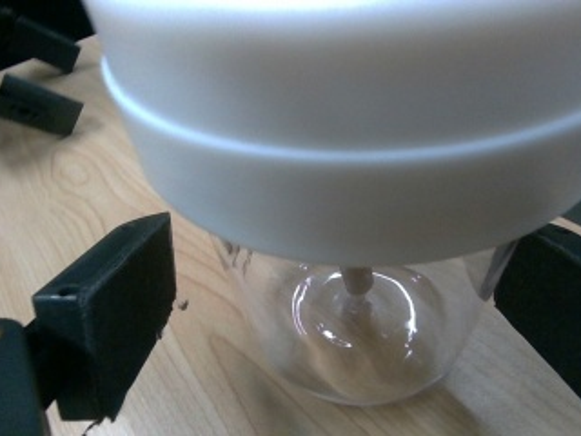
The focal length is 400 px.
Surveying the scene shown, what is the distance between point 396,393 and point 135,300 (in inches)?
3.23

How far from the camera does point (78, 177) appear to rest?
0.700 ft

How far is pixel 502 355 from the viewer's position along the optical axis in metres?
0.124

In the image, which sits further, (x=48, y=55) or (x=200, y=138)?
(x=48, y=55)

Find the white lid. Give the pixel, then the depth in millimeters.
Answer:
(384, 118), 40 millimeters

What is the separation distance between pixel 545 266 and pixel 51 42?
33.6 centimetres

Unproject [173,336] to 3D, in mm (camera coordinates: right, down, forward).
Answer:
(-42, 43, 142)

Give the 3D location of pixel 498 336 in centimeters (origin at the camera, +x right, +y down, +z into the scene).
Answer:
(6.8, 3.9, 12.8)

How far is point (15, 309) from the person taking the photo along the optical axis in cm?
15.9

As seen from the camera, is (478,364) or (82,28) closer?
(478,364)

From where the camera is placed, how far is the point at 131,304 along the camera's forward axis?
0.073m

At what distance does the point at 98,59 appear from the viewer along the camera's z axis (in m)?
0.314

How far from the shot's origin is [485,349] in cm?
12.5

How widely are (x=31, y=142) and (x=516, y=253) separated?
0.266 m

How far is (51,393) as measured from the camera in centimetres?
6.3

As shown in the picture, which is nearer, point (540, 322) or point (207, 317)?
point (540, 322)

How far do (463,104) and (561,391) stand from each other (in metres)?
0.116

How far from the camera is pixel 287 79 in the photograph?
39 mm
